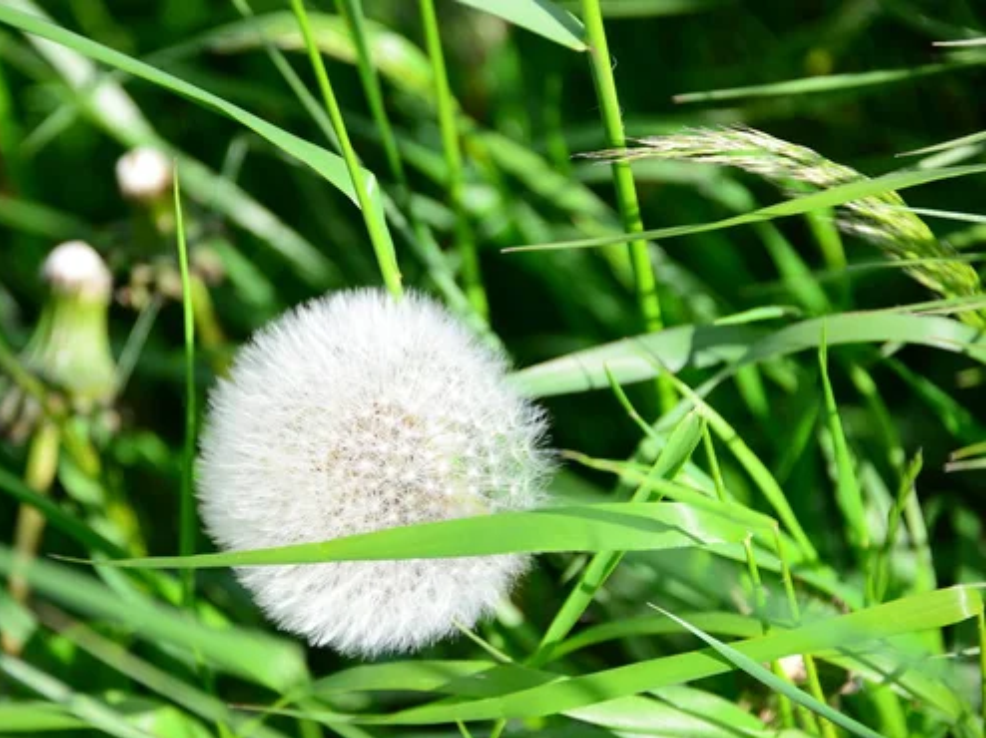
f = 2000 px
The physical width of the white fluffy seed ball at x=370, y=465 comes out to 1.6 inches.
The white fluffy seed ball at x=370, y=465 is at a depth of 9.1 inches.
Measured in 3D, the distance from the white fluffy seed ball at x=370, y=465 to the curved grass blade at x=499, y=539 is 0.8 inches.
